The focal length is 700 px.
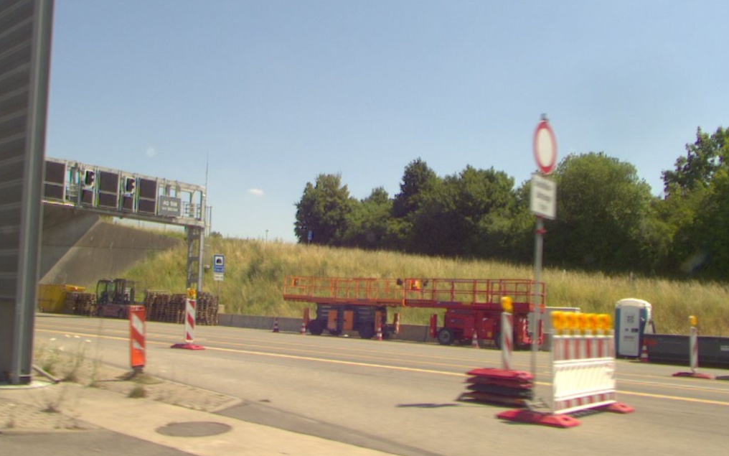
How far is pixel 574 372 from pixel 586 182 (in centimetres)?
4959

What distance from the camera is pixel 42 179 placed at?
9761mm

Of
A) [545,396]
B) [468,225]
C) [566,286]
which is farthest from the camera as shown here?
[468,225]

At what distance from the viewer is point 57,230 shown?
6146cm

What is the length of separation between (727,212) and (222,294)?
34.4 m

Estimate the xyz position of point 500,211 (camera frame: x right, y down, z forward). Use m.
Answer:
(12.69, -1.42, 67.99)

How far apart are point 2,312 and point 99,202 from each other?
34396mm

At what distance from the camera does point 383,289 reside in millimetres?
37010

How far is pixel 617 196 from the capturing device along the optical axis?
181ft

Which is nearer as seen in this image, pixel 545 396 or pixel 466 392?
pixel 466 392

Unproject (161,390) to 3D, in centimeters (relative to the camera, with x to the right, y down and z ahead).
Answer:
(-271, 208, 913)

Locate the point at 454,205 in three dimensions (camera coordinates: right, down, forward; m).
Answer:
(8.33, -2.00, 67.65)

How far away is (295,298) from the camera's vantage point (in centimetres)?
3714

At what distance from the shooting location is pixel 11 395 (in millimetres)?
8363

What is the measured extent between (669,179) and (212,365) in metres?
55.5

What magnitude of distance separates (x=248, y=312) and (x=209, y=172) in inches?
459

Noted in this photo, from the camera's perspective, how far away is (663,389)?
13.8 m

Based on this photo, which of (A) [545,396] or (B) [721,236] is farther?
(B) [721,236]

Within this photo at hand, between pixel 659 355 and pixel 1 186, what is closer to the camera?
pixel 1 186

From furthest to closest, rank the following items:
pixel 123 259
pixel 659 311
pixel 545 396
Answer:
pixel 123 259, pixel 659 311, pixel 545 396

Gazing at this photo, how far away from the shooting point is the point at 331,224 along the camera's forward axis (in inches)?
3132

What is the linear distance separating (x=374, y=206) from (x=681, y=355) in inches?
2195

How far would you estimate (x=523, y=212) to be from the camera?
6434 cm
